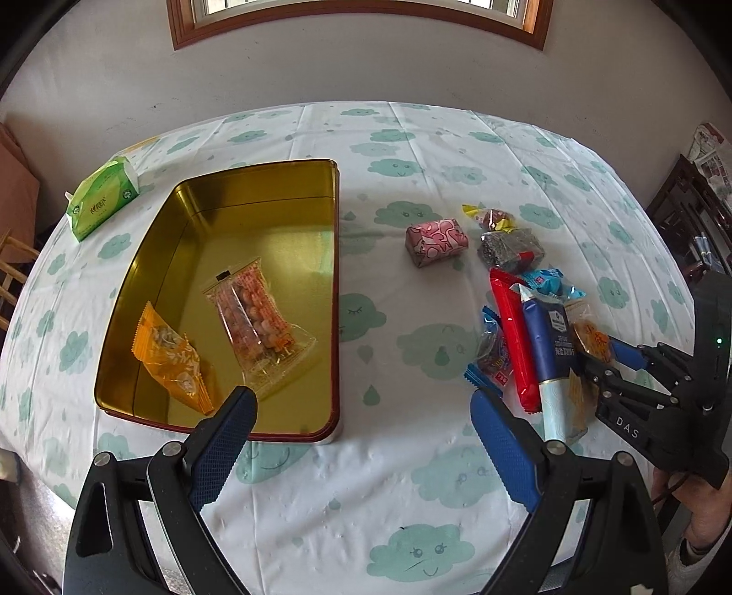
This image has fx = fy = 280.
If you stretched a string from point [415, 130] straight to point [386, 365], how long would it be? (in cm) Roughly is fine. Return JSON.
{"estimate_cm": 38}

Does point [200, 182] fall at a range of less than 50 centimeters from the camera? Return JSON.
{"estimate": true}

depth from camera for point [386, 365]
(in cm) Roughly is fine. Return JSON.
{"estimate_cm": 19}

Could you check which is nearer to the camera, point [440, 99] or point [469, 305]? Return JSON.
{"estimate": "point [469, 305]"}

point [552, 316] vs point [415, 130], which is further away
Return JSON.
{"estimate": "point [415, 130]"}

point [140, 319] further than 30 centimeters from cam
Return JSON.
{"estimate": false}

